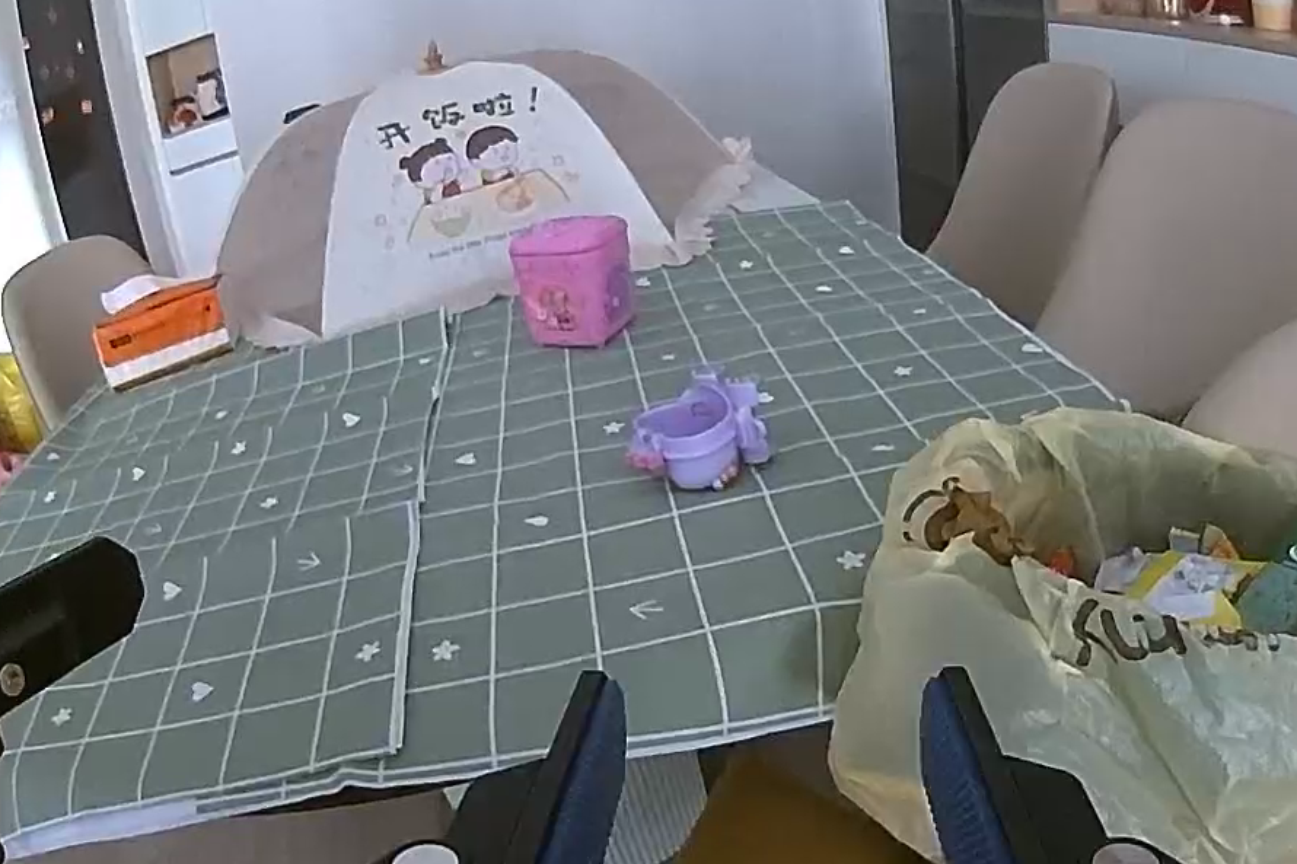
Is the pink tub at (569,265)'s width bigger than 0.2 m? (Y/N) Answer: N
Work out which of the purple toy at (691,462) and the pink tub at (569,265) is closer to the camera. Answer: Checking the purple toy at (691,462) against the pink tub at (569,265), the one with less depth is the purple toy.
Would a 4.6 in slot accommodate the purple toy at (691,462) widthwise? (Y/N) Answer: Y
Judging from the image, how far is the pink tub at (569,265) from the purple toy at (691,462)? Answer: Going straight from the pink tub at (569,265) to the purple toy at (691,462) covers 26.5 cm.
